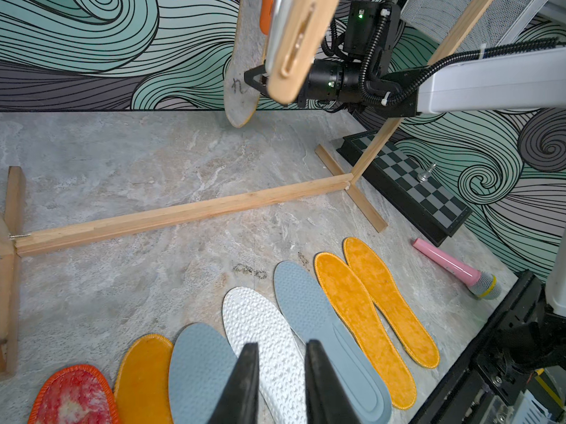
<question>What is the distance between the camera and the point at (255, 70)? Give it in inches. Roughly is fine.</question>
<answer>Approximately 15 in.</answer>
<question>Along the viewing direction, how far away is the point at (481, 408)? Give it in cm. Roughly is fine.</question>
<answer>The depth is 36 cm.</answer>
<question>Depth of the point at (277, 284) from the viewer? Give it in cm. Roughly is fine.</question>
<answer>It's about 38 cm away.</answer>
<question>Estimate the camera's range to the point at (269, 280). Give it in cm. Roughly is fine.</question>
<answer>38 cm from the camera.</answer>
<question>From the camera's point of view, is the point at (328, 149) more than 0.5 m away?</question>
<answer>yes</answer>
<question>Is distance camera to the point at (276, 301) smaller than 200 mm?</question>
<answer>no</answer>
